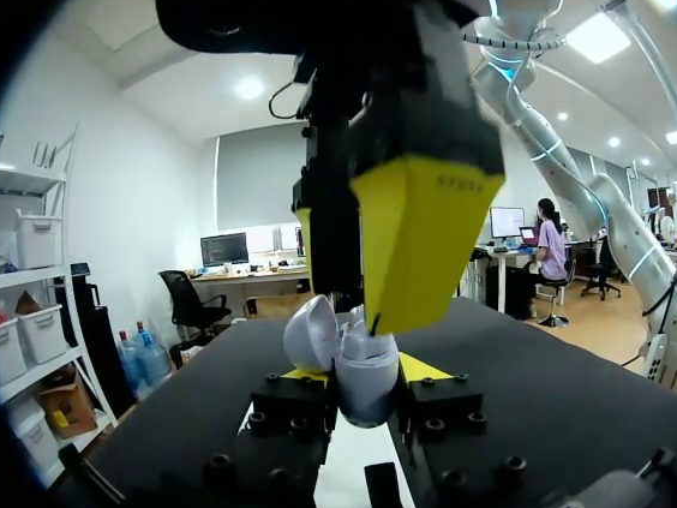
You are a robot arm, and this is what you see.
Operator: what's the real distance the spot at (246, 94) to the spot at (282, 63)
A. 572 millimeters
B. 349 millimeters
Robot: A.
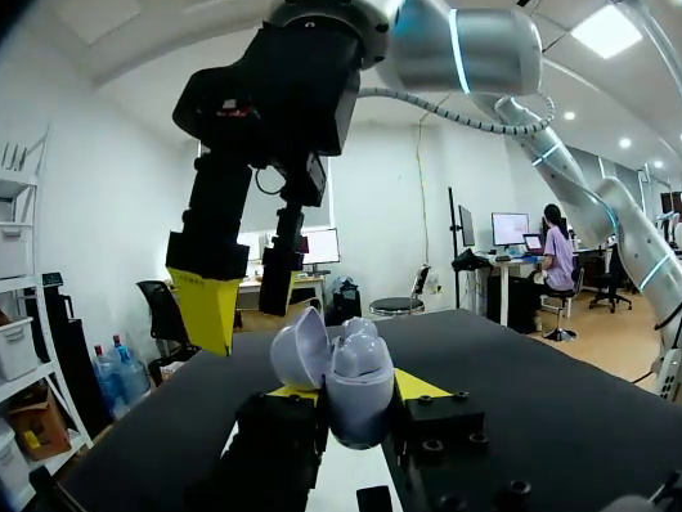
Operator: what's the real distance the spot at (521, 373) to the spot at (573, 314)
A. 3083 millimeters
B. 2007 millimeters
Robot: A.
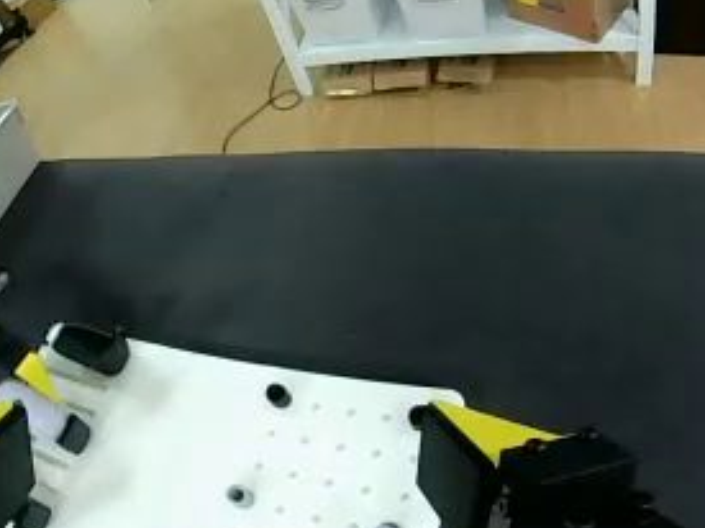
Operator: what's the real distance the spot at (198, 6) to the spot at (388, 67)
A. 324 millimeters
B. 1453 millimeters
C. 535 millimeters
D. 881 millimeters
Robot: B.
